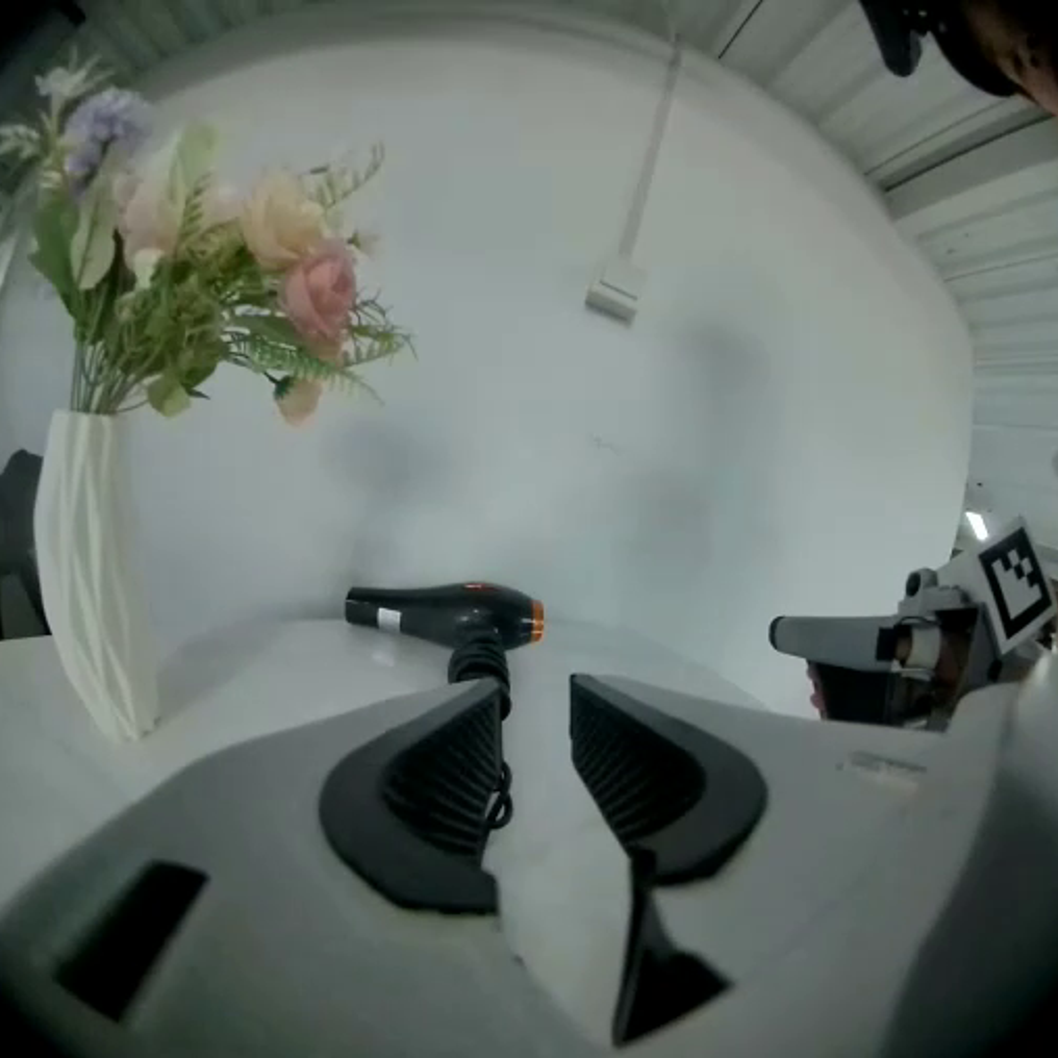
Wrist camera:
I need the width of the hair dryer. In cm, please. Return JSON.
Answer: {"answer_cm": 6.8}
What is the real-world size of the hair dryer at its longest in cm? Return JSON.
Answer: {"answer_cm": 24.1}
